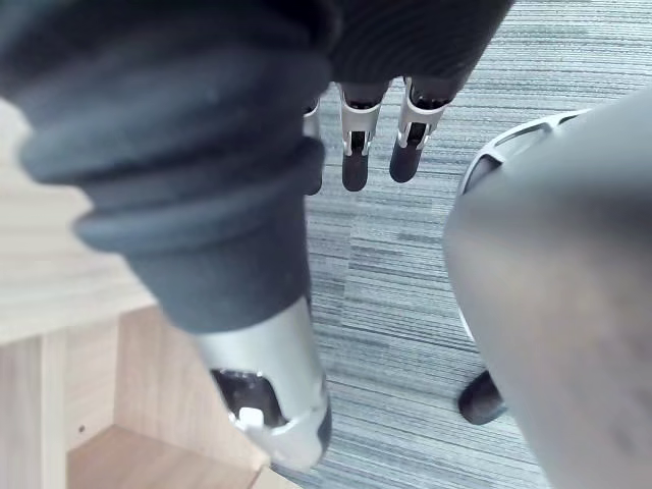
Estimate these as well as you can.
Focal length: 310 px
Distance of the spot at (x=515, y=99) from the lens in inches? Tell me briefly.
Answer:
Maybe 20.8 inches.
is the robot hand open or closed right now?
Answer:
open, fingers extended
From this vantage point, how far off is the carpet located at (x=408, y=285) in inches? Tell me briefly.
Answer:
It's 23.5 inches away.
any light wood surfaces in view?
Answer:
yes, on the left side
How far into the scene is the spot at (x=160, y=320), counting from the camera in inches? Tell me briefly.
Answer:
25.9 inches.
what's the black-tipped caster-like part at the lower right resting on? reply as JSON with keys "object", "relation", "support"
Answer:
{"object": "black caster-like part", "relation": "on", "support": "grey striped carpet"}
